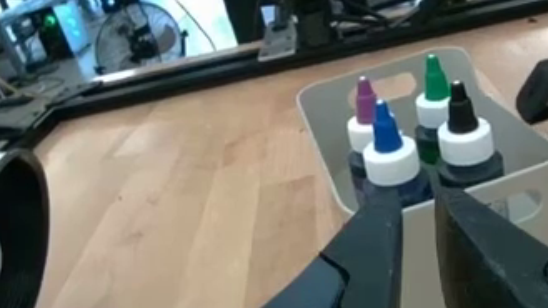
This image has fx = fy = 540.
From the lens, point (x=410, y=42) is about 68.6 cm away.
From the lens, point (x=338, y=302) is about 6.3 cm away.
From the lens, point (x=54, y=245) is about 48.4 cm away.
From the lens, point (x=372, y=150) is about 26.4 cm away.
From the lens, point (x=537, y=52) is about 55.6 cm away.
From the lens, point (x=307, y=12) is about 69.8 cm away.
